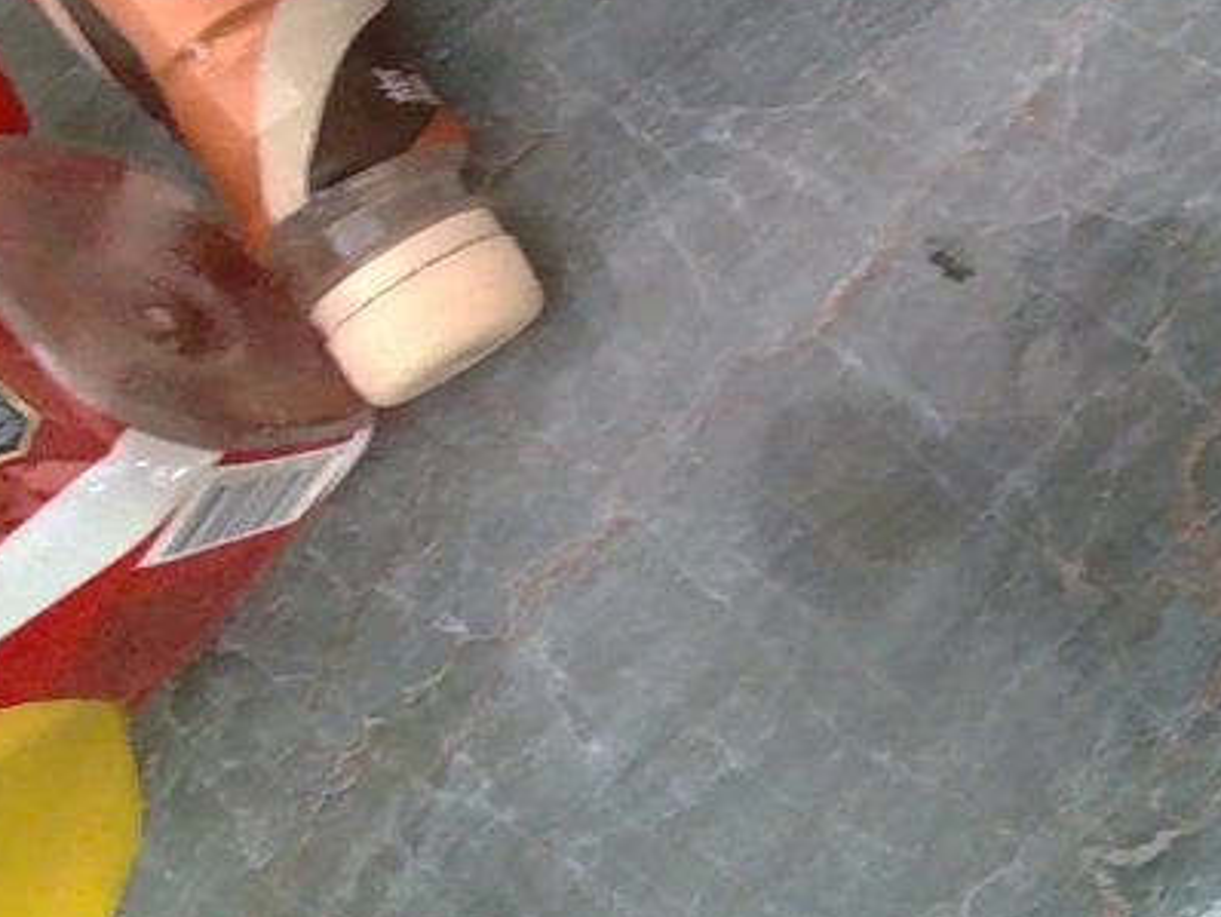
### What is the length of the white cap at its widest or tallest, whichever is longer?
close to 3.1 centimeters

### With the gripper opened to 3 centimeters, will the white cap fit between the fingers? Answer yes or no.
Yes.

